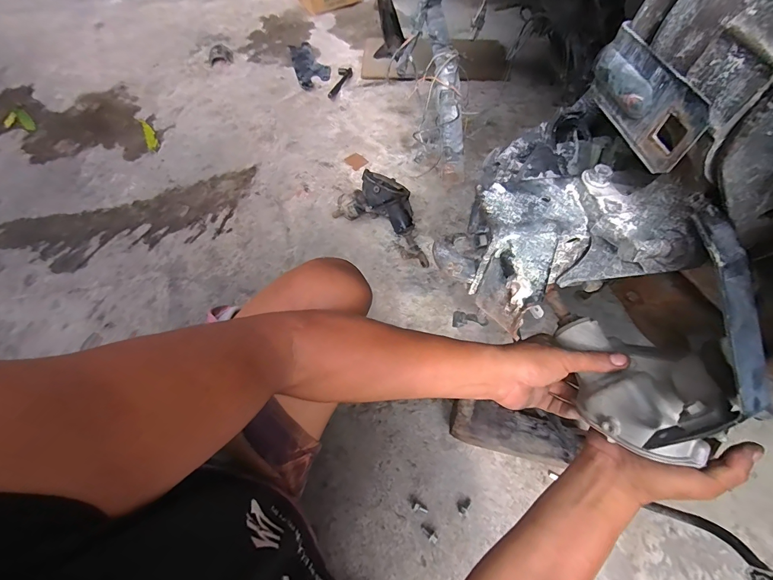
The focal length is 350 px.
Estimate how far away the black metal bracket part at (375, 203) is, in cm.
82.6
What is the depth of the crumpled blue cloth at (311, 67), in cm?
121.9
